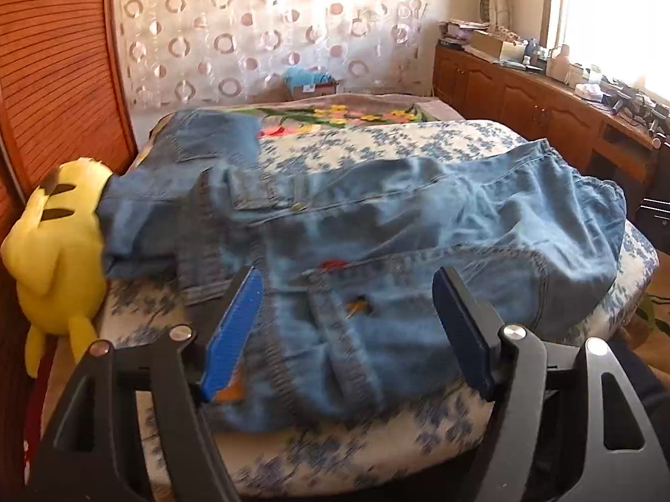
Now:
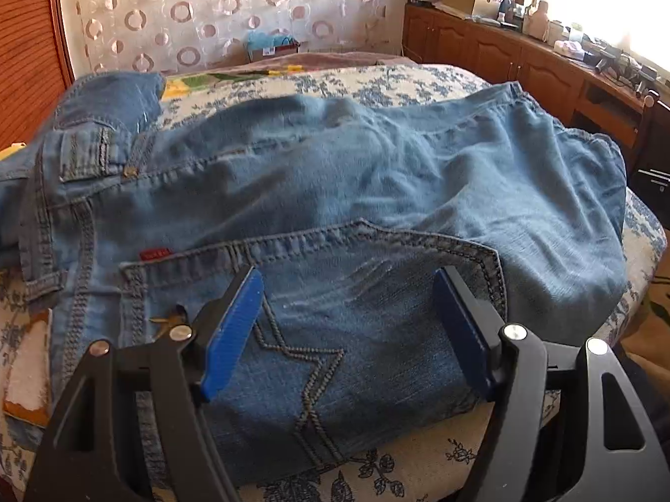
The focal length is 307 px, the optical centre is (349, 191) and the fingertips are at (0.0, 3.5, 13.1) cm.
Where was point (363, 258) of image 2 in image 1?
[467, 262]
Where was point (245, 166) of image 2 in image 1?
[386, 207]
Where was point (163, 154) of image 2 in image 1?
[321, 194]
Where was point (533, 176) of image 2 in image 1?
[557, 215]
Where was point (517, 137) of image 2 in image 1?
[546, 186]
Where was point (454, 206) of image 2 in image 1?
[514, 233]
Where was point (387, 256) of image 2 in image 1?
[482, 262]
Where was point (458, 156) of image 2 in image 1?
[507, 202]
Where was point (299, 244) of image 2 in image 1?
[430, 256]
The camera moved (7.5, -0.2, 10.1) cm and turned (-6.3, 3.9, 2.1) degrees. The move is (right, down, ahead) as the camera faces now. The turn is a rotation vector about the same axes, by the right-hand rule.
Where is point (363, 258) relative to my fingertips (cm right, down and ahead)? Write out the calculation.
Same point in image 1: (467, 262)
Lens distortion: too large to triangulate
Depth by eye ~ 13.9 cm
Right of the camera = (x - centre x) * depth / focal length = (363 - 349) * 13.9 / 307 = 0.6 cm
Down from the camera = (y - centre y) * depth / focal length = (258 - 191) * 13.9 / 307 = 3.0 cm
Offset = (right, down, depth) - fingertips = (0.6, 3.0, 13.9) - (0.0, 3.5, 13.1) = (0.6, -0.5, 0.8) cm
Would closing now pinch that exact spot? maybe
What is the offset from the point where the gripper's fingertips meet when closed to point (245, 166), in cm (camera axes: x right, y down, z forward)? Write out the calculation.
Same point in image 1: (386, 207)
Lens distortion: small
Corrected for the turn = (386, 207) rotated by (6.3, -3.9, -2.1) degrees = (365, 172)
Parallax in x = 365 - 245 = 120 px
Pixels from centre = 365 - 349 = 16 px
Depth = (focal length * move right - pixels from centre * move ahead) / parallax = (307 * 7.5 - 16 * 10.1) / 120 = (2302.5 - 161.6) / 120 = 2140.9 / 120 = 17.8 cm
Right of the camera ~ -6.3 cm
Down from the camera ~ -1.5 cm
Offset = (right, down, depth) - fingertips = (-6.3, -1.5, 17.8) - (0.0, 3.5, 13.1) = (-6.3, -5.0, 4.7) cm
Would closing now pinch that exact spot? no
